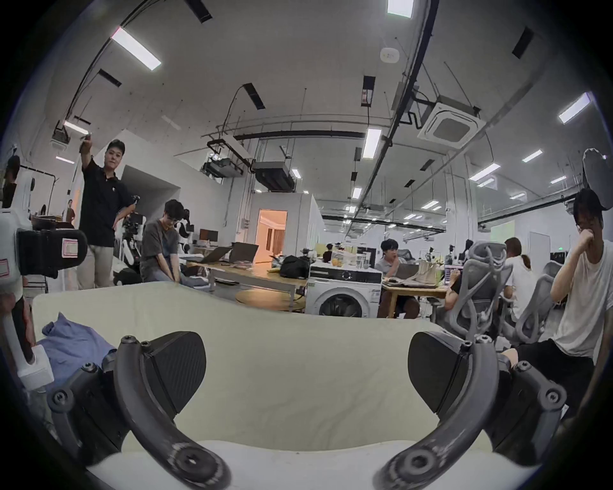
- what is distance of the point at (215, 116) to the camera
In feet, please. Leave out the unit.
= 15.8
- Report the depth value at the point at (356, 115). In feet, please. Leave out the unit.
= 14.9
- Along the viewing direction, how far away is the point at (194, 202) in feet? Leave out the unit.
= 15.9
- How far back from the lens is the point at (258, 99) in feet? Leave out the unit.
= 13.7
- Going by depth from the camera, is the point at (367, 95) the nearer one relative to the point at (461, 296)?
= No.
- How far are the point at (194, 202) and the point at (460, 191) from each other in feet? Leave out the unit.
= 29.8
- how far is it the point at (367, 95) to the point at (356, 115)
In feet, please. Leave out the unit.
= 2.9
